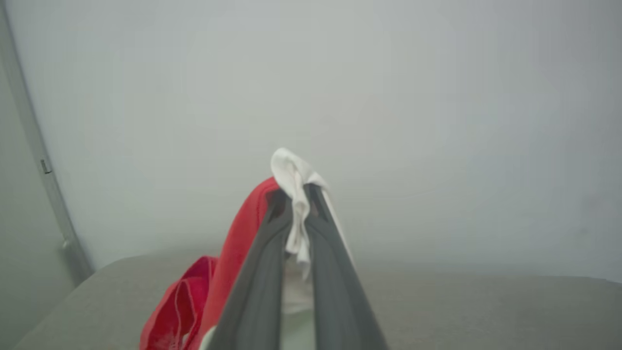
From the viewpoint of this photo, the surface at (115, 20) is 450 mm away.
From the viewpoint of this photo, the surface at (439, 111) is 506 mm away.
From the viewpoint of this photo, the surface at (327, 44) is 466 mm away.
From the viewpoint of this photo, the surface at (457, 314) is 370 mm away.
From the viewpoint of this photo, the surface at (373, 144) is 531 mm away.
